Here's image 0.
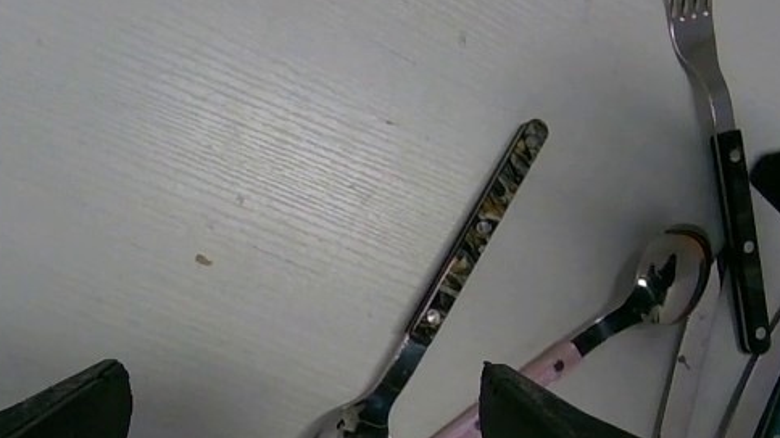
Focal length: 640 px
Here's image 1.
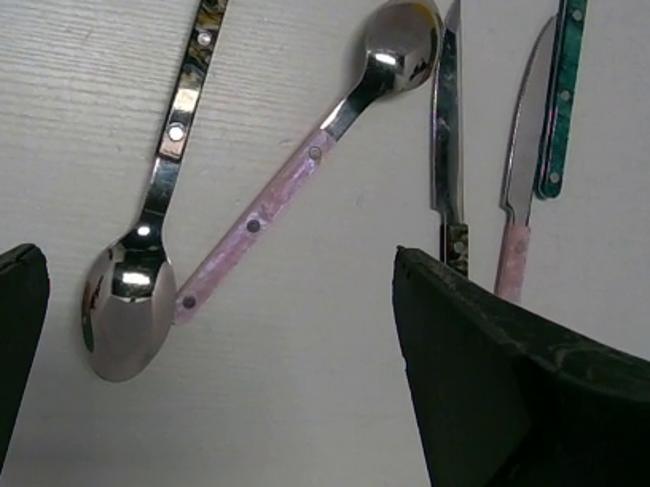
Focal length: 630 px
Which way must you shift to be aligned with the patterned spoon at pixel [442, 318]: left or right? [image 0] right
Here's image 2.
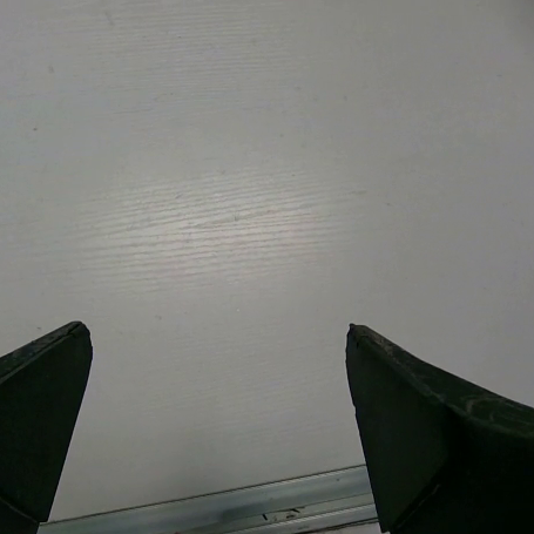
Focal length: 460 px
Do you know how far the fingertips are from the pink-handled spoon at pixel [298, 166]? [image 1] 15.8 centimeters
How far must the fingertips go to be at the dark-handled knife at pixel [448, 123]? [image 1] 21.9 centimeters
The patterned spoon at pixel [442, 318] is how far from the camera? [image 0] 28.0 centimeters
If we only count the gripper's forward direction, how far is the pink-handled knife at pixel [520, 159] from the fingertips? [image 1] 14.8 centimeters
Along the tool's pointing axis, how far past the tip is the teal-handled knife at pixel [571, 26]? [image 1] 20.8 centimeters
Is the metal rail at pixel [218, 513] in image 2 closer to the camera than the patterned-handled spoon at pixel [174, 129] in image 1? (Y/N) N
